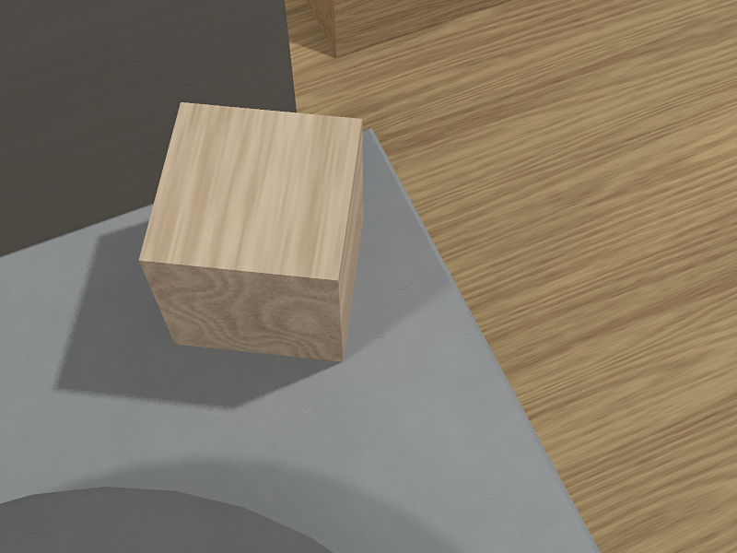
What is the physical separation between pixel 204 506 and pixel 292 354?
0.06m

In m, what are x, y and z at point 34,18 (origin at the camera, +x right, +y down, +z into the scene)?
(-0.145, -0.112, 0.415)

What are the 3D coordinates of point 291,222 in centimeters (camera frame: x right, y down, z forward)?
(-2.2, -1.5, 26.8)

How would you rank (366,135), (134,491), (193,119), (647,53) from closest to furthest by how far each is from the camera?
(134,491), (193,119), (366,135), (647,53)

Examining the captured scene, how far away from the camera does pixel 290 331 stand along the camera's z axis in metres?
0.29

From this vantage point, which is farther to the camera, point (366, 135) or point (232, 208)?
point (366, 135)

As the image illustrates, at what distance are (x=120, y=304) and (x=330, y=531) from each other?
104 mm

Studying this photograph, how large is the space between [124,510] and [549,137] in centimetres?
116.4

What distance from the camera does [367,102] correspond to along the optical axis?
138.0cm

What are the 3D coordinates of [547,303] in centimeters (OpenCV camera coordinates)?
(23.0, 3.5, 122.3)

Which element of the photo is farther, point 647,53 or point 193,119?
point 647,53

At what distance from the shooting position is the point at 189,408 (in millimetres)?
300

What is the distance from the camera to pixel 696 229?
1276 millimetres

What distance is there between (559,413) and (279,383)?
2.942ft

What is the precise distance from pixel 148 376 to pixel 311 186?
8.5cm

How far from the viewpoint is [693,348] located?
119.3 centimetres

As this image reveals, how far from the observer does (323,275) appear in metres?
0.26

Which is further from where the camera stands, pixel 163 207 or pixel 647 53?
pixel 647 53

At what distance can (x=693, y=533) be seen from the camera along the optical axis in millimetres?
1084

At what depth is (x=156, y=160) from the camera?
20.78 inches

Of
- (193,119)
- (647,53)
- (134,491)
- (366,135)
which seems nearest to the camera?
(134,491)

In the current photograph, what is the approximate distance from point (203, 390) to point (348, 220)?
0.08 meters

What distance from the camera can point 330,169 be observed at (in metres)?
0.28
